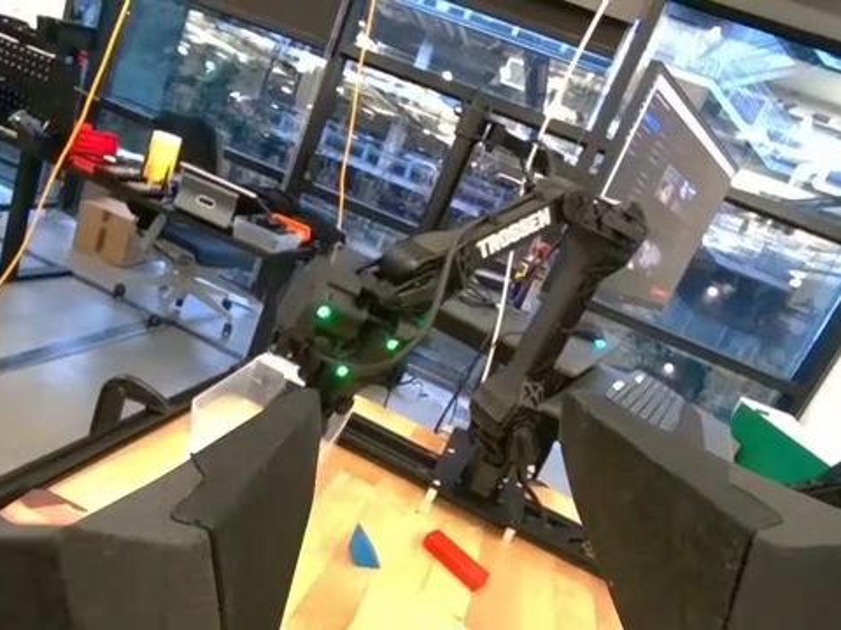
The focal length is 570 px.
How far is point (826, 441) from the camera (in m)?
2.835
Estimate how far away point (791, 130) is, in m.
3.108
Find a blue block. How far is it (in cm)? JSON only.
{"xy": [365, 557], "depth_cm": 57.7}
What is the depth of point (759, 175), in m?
3.179
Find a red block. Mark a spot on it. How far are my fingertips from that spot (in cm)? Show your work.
Where the fingertips would meet: pixel (439, 419), depth ≈ 11.0 cm
Red block: pixel (470, 571), depth ≈ 61.0 cm
Ahead = object depth - fingertip depth = 61.0 - 11.0 = 50.0 cm
Right of the fingertips ≈ 8.0 cm
Down from the fingertips ≈ 25.3 cm
Distance = √(ahead² + right² + down²) = √(50.0² + 8.0² + 25.3²) = 56.6 cm
